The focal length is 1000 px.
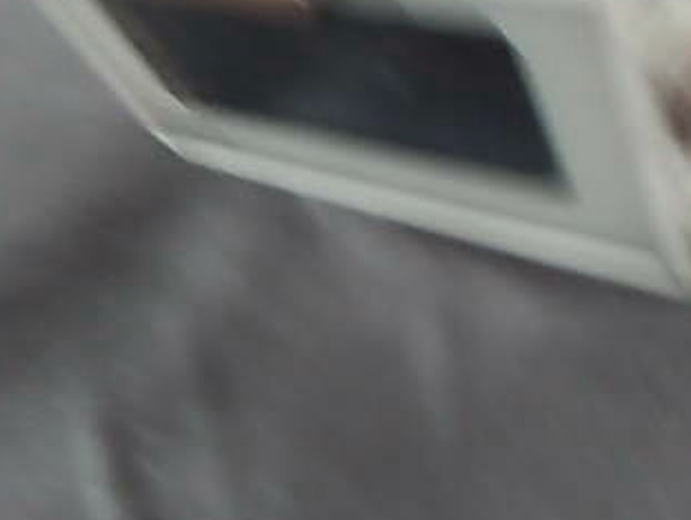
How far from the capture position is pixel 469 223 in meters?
0.435

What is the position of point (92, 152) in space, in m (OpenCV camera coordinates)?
(-0.152, -0.064, 0.625)

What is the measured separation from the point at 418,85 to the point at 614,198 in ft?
0.264

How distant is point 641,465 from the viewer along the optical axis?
0.362 m

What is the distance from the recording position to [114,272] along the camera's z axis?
55.1cm

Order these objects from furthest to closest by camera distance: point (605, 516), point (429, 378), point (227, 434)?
point (227, 434)
point (429, 378)
point (605, 516)

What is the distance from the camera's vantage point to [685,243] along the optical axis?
1.101 feet

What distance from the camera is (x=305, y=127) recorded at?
0.458 meters

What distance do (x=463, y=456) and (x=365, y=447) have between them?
45mm

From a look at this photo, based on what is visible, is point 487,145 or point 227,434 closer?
point 487,145

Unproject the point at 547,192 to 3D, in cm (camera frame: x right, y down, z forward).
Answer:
(7.5, -2.5, 37.1)

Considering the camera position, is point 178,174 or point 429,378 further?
point 178,174

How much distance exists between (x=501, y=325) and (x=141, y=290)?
8.08 inches

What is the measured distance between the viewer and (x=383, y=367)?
1.441ft

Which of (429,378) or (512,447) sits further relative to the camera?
(429,378)

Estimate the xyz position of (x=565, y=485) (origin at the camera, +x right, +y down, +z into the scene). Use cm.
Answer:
(8.3, 8.6, 37.1)

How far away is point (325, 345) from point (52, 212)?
0.226 meters

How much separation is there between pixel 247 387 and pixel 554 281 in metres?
0.149

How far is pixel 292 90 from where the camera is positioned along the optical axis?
0.434m

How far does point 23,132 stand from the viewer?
0.666 meters

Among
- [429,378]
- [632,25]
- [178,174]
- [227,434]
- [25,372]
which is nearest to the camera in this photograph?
[632,25]

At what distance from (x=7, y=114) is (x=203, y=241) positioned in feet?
0.741

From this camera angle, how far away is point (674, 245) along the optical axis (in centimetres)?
34.2
